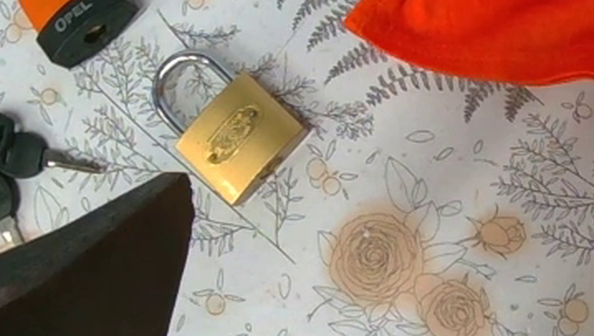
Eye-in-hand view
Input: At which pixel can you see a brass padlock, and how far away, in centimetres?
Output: 239,131, 32.4 cm
